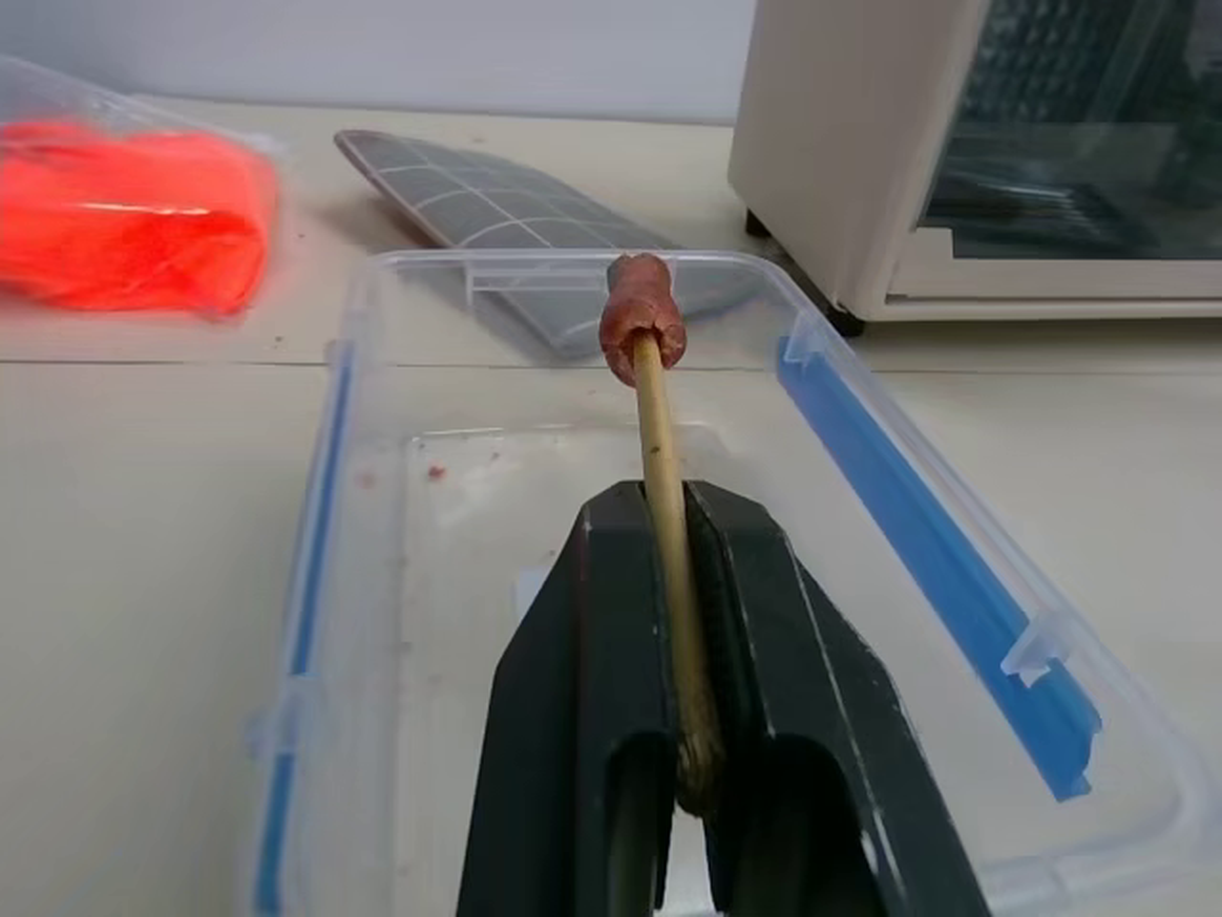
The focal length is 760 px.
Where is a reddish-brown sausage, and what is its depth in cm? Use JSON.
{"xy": [638, 325], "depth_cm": 13.1}
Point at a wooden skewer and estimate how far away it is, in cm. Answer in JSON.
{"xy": [661, 478], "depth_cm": 9.3}
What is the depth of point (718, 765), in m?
0.063
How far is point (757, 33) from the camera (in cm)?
36.9
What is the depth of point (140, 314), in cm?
31.8
